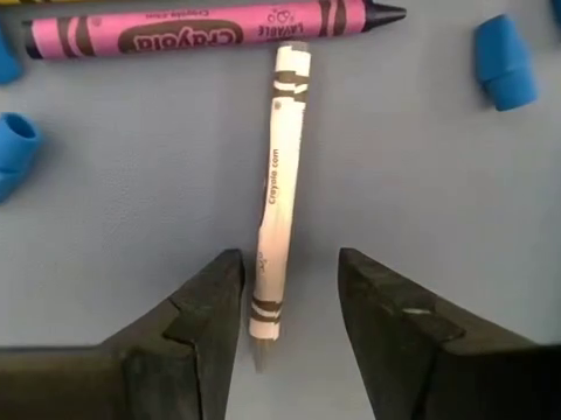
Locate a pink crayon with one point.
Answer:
(205, 28)

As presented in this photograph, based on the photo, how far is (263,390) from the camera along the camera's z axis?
0.378 feet

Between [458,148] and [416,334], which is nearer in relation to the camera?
[416,334]

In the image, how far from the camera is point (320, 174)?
10.6 centimetres

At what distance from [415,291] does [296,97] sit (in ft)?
0.17

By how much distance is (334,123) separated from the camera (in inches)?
4.10

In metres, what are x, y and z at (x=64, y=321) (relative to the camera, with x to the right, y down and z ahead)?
(-0.057, 0.030, 0.097)

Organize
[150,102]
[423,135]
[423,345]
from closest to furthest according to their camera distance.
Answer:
[423,345], [150,102], [423,135]

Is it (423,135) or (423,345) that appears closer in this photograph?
(423,345)

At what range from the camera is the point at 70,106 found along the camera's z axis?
0.285 ft

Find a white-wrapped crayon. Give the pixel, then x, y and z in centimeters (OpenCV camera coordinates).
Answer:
(275,186), at (-0.2, -0.6, 9.9)

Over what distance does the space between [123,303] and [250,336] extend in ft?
0.12

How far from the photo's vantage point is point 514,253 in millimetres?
128

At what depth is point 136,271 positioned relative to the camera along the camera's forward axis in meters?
0.10

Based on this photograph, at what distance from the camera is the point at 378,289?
83mm

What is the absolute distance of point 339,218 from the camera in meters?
0.11

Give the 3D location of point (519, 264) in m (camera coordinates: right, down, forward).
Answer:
(0.077, 0.018, 0.129)
